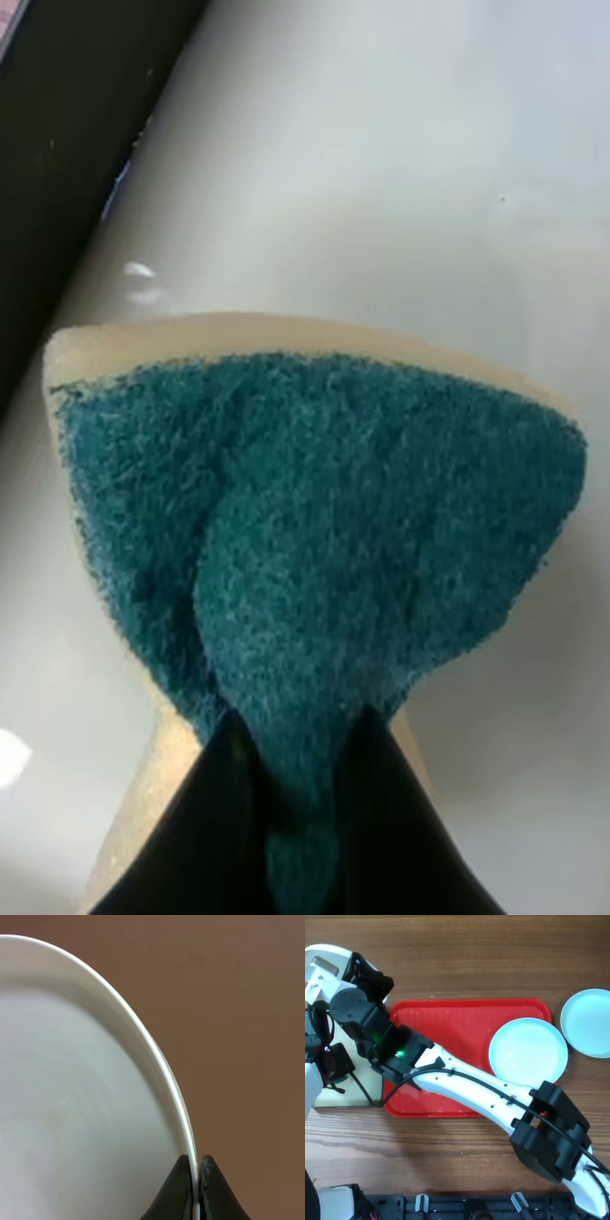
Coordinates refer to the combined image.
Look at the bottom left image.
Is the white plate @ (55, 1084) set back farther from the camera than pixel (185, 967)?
no
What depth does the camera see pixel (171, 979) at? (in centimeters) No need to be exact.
Depth: 40 centimeters.
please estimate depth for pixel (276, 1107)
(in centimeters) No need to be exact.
Around 39 centimeters.
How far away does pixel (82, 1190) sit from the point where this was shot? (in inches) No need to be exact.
The camera is 5 inches from pixel (82, 1190).
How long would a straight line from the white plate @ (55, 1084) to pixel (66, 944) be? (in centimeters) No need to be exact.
I'd say 39 centimeters.
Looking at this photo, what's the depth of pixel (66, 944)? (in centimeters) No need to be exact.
Estimated at 46 centimeters.
